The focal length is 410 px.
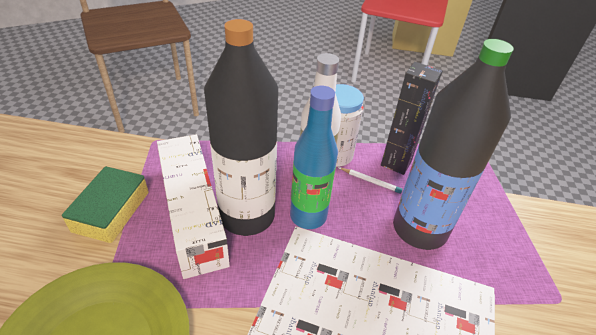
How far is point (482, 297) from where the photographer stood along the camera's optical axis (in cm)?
56.8

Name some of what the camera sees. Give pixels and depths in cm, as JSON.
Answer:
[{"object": "bottle", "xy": [243, 133], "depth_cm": 48.2}, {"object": "box", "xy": [410, 116], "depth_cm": 65.5}, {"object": "sponge", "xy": [106, 204], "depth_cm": 59.7}]

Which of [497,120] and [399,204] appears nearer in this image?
[497,120]

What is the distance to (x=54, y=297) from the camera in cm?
51.6

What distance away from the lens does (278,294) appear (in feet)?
1.816

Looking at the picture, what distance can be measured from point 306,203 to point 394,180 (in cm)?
20.6

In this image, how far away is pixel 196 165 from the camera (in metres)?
0.626

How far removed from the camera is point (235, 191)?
1.811 ft

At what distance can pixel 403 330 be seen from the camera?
1.730 feet

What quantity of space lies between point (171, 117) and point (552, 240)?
1.899m

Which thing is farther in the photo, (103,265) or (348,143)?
(348,143)

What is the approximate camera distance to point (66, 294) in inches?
20.55

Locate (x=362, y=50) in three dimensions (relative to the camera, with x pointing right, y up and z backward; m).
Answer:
(0.445, 0.805, -2.821)

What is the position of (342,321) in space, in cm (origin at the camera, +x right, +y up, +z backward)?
(5.8, -19.9, -53.2)

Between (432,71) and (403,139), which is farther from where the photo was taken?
(403,139)

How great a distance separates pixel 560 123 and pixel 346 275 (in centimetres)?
229.3

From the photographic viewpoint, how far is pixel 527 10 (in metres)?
2.162

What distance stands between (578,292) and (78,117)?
2214mm
